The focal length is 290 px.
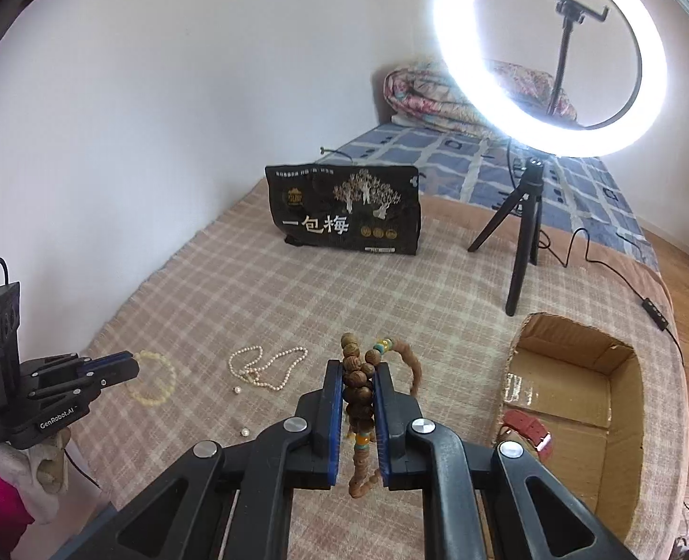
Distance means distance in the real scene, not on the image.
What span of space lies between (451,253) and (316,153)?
1.956 feet

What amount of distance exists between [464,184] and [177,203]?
649 mm

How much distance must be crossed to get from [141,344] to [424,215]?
21.45 inches

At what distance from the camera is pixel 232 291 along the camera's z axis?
43.1 cm

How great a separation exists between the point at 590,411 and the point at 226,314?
1.627 ft

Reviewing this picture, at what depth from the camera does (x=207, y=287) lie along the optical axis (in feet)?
1.456

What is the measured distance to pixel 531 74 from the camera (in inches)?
7.77

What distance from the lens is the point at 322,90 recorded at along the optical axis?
0.756m

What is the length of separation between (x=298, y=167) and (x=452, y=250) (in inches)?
10.73

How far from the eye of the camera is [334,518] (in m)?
0.201

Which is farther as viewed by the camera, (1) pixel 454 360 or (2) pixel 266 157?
(2) pixel 266 157

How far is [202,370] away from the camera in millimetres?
333

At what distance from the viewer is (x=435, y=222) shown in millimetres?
508

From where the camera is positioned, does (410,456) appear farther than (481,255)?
No

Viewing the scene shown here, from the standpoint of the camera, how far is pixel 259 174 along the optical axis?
0.678 metres

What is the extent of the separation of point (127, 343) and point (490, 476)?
1.690ft

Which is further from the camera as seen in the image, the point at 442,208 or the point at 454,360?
the point at 442,208

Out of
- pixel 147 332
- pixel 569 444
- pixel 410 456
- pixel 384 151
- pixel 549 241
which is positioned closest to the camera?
pixel 410 456

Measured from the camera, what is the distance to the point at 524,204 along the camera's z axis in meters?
0.306

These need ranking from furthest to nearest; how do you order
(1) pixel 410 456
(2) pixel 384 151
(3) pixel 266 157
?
(2) pixel 384 151
(3) pixel 266 157
(1) pixel 410 456

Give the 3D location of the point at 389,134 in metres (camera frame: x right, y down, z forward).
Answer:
(0.166, -0.556, 1.002)

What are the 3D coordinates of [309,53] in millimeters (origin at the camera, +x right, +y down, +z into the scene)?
(-105, -646, 640)

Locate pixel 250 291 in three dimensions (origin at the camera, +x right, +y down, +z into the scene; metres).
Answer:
(-0.143, 0.016, 0.427)
